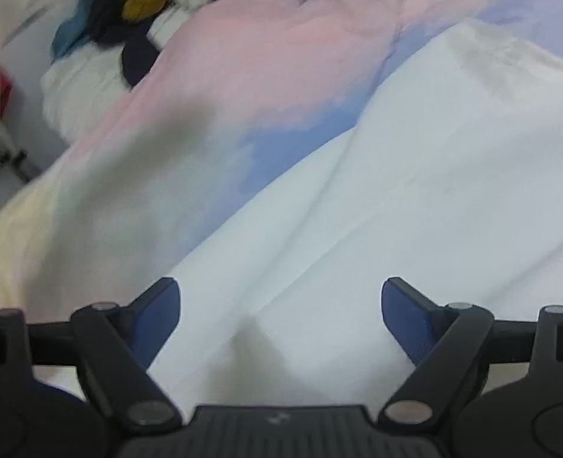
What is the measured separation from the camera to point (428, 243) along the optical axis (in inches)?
8.68

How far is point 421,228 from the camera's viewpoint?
0.748ft

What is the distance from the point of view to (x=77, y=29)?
1.122m

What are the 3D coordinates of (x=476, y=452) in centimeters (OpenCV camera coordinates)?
(2.5, 3.0, 4.9)

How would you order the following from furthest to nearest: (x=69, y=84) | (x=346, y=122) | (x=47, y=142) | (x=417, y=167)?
(x=47, y=142)
(x=69, y=84)
(x=346, y=122)
(x=417, y=167)

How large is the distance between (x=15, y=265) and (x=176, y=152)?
0.229m

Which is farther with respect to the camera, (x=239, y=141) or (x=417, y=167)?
(x=239, y=141)

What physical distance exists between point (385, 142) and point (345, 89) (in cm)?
9.1

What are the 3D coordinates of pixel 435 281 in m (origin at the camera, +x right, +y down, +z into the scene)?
(0.074, 0.027, 0.205)

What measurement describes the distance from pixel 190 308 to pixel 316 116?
17.5 centimetres

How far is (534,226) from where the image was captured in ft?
0.624

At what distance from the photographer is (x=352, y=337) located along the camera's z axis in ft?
0.680

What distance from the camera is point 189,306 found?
27.2 cm

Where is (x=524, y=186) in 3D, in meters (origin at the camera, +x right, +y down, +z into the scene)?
(0.129, -0.020, 0.208)

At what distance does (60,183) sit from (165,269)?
257 mm

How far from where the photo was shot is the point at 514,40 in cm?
26.5

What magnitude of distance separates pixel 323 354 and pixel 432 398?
0.489ft

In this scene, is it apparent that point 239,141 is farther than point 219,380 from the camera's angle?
Yes

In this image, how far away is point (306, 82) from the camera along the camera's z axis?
368mm

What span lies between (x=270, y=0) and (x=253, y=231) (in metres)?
0.362

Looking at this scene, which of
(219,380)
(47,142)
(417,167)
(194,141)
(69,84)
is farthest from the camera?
(47,142)

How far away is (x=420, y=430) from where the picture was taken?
0.056 m

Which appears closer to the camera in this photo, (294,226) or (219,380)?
(219,380)
